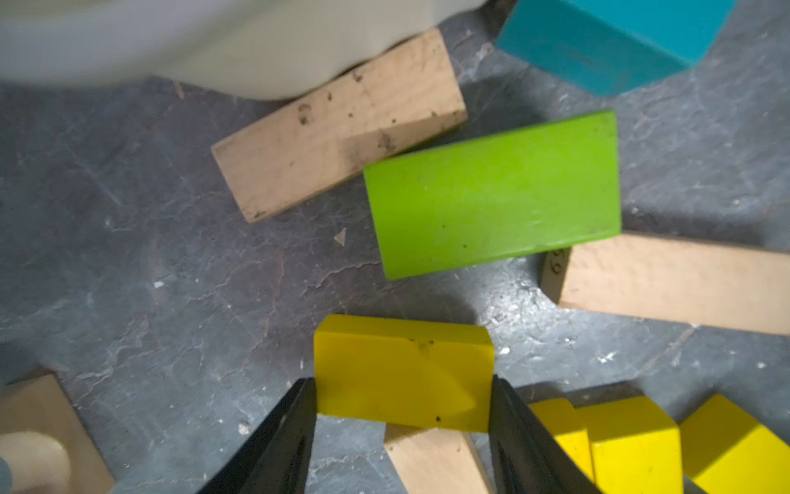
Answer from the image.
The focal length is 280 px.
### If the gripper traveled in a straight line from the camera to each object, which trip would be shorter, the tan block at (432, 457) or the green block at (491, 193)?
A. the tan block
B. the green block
B. the green block

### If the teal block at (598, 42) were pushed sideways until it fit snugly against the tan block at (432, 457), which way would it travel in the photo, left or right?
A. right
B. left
B. left

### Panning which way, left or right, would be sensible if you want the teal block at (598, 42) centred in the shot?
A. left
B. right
B. right

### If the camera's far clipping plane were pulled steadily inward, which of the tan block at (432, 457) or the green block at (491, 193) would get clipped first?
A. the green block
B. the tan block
B. the tan block

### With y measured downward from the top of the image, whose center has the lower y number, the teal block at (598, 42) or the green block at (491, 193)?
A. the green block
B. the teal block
B. the teal block

